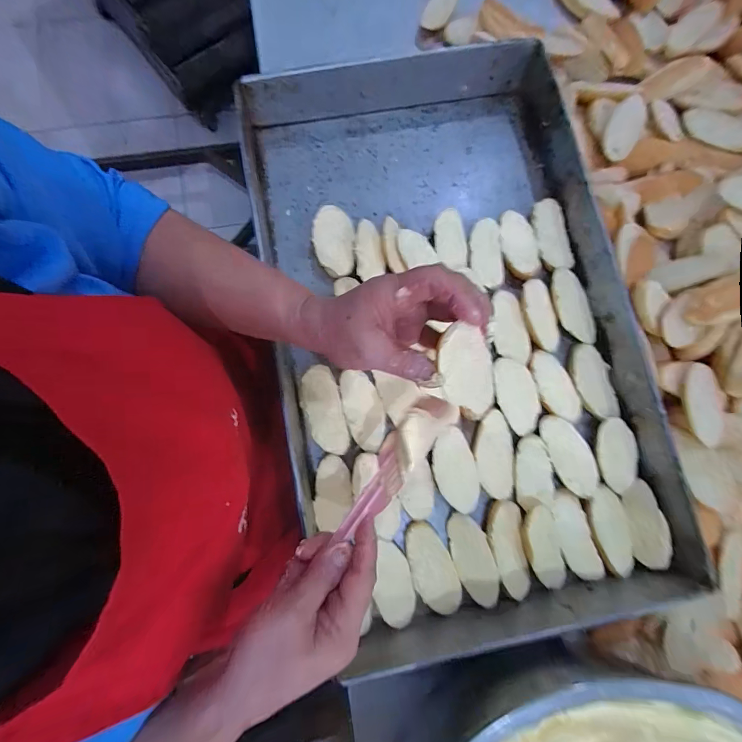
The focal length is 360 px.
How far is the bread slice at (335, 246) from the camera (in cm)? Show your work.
Edges: (333, 205), (332, 278)
True size ≈ 8.5 cm
Size in the image = √((333 − 332)² + (278 − 205)²) = 73 px
Distance from the camera = focal length × true size / size in the image = 360 × 8.5 / 73 = 41.9 cm
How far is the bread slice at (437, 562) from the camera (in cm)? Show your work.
Edges: (414, 522), (449, 615)
True size ≈ 10.2 cm
Size in the image = √((449 − 414)² + (615 − 522)²) = 99 px
Distance from the camera = focal length × true size / size in the image = 360 × 10.2 / 99 = 37.1 cm
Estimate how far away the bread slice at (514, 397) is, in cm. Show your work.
Edges: (502, 357), (526, 435)
True size ≈ 8.8 cm
Size in the image = √((526 − 502)² + (435 − 357)²) = 82 px
Distance from the camera = focal length × true size / size in the image = 360 × 8.8 / 82 = 38.6 cm
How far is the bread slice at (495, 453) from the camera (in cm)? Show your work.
Edges: (494, 408), (493, 499)
True size ≈ 9.8 cm
Size in the image = √((494 − 493)² + (499 − 408)²) = 91 px
Distance from the camera = focal length × true size / size in the image = 360 × 9.8 / 91 = 38.8 cm
